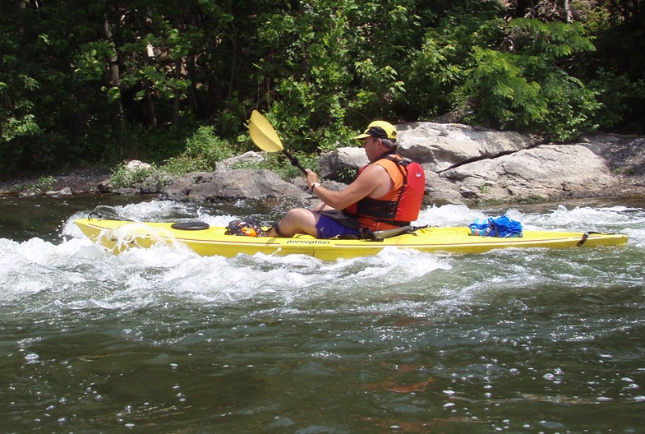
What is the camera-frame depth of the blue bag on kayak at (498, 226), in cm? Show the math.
Opposite edges: (468, 225), (521, 225)
True span parallel to the image plane: about 39.4 cm
Apparent span = 521 - 468 = 53 px
Focal length: about 1390 px
Depth = focal length * true span / apparent span = 1390 * 39.4 / 53 = 1033.3 cm
